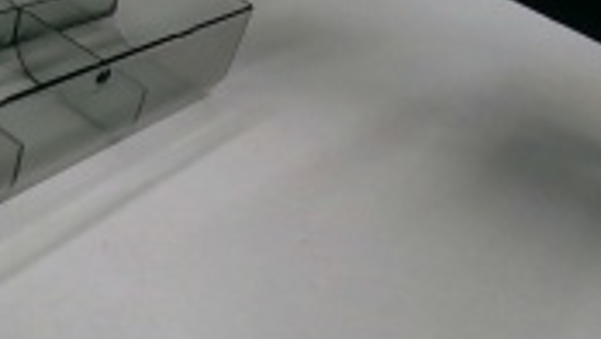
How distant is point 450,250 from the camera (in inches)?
11.67

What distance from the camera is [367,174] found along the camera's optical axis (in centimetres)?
31.7

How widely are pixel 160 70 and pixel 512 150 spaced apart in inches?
7.91

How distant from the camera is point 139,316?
0.680ft

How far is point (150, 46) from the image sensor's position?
0.24 m

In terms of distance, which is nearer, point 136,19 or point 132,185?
point 132,185

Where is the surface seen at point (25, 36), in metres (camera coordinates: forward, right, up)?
(0.280, -0.106, 0.051)

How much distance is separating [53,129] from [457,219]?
0.17m

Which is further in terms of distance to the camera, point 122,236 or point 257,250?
point 257,250

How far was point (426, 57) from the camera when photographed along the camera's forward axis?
440mm

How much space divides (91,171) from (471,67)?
270 mm

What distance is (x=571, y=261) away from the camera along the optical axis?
0.33 meters

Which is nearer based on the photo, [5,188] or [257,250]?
[5,188]

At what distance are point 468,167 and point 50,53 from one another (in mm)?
191

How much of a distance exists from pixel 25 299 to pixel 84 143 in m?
0.07

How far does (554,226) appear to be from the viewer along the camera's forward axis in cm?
34.2

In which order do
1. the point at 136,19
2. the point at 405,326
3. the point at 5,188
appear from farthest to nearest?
the point at 136,19
the point at 405,326
the point at 5,188

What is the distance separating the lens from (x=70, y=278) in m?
0.21

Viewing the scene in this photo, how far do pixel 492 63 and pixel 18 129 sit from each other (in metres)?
0.34

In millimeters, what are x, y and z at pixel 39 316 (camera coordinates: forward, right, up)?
(193, -70, -40)

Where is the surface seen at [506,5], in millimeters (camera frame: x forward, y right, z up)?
(572, 144, 117)

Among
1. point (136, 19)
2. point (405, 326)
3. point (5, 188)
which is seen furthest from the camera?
point (136, 19)

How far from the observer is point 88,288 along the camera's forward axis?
20.7 cm
